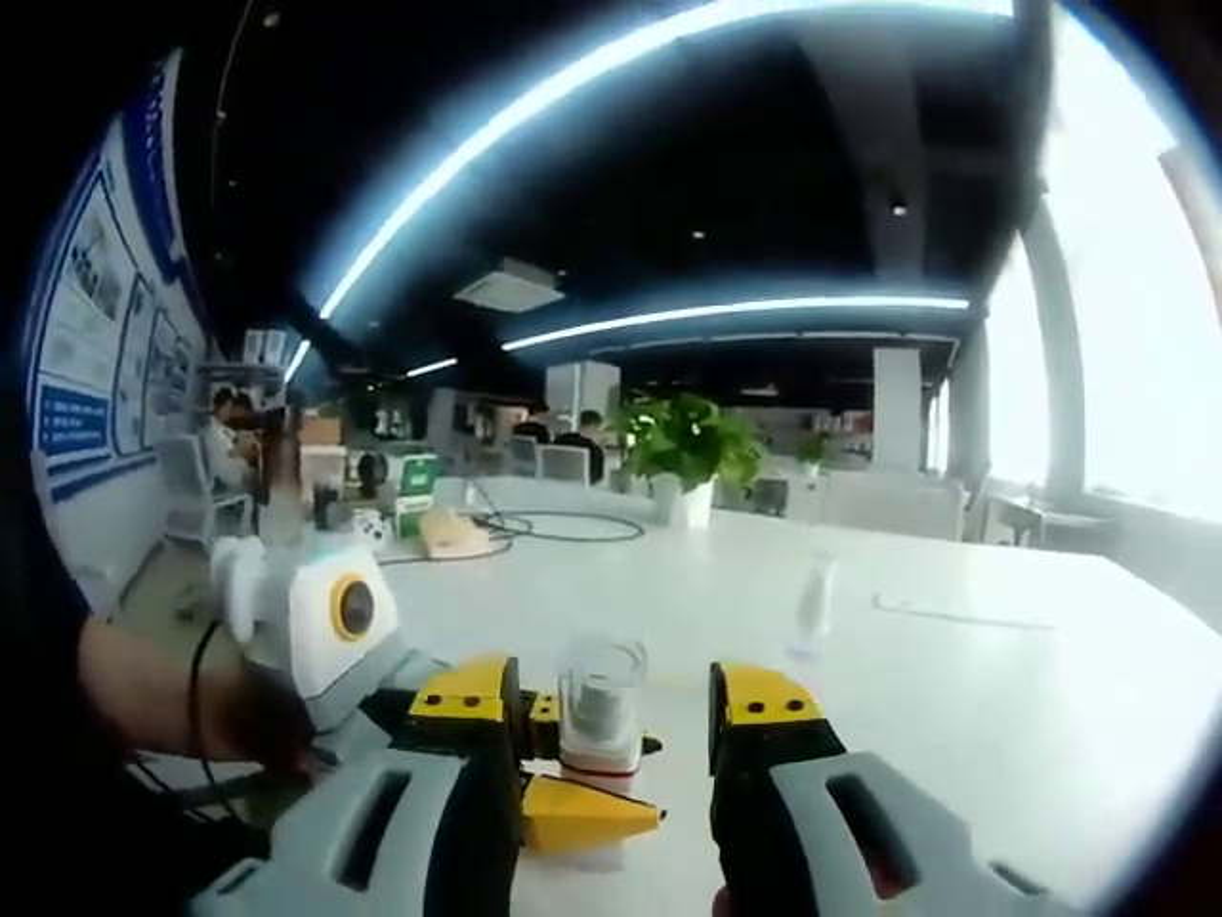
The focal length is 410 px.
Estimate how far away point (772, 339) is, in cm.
471.7
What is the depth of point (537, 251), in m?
3.145
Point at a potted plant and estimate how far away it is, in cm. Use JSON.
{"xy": [692, 449], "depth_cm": 87.0}
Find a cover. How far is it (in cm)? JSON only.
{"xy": [598, 694], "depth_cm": 11.5}
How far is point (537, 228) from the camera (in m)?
2.798
